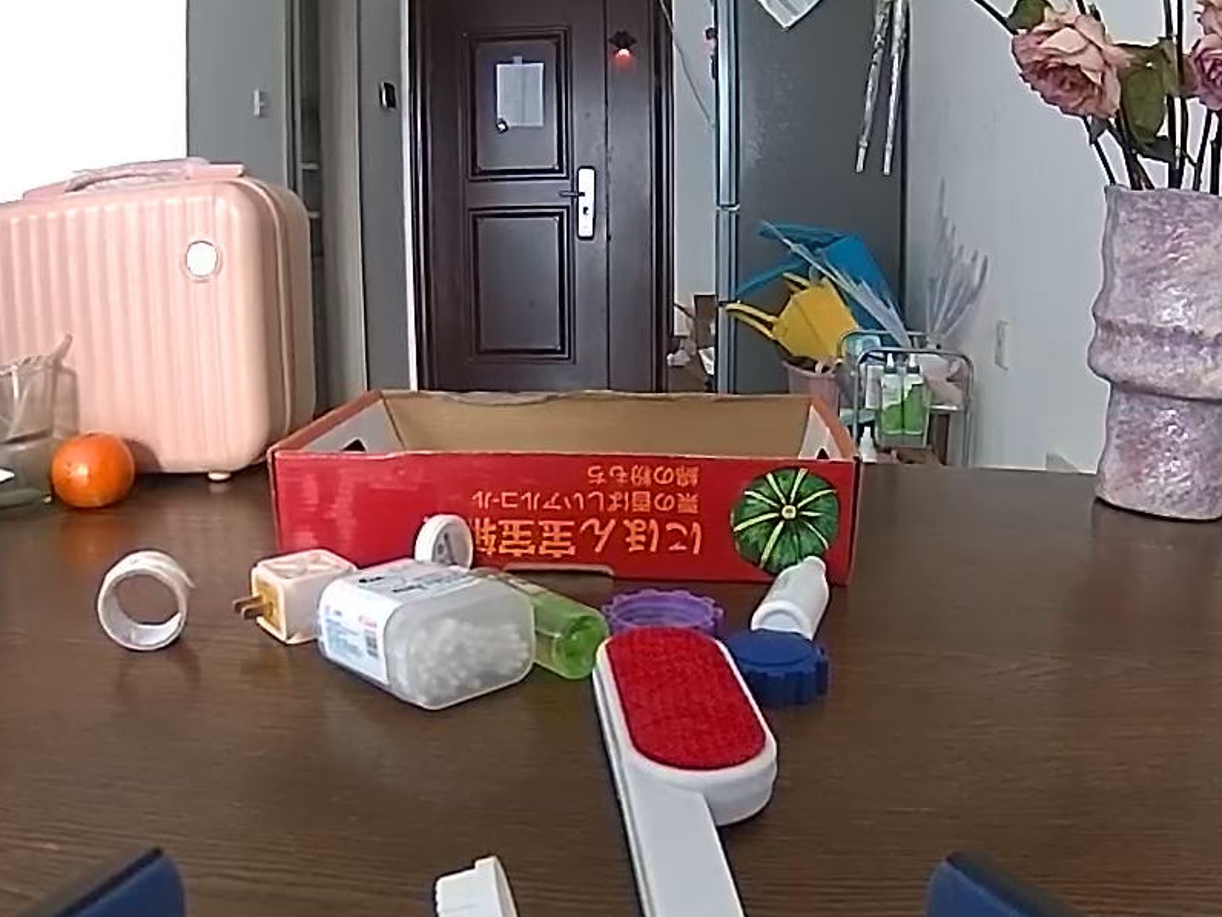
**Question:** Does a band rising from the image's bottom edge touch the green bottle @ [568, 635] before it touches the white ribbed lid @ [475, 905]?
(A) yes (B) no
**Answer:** B

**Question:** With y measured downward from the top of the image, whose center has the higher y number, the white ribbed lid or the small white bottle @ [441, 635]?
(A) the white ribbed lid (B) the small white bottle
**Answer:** A

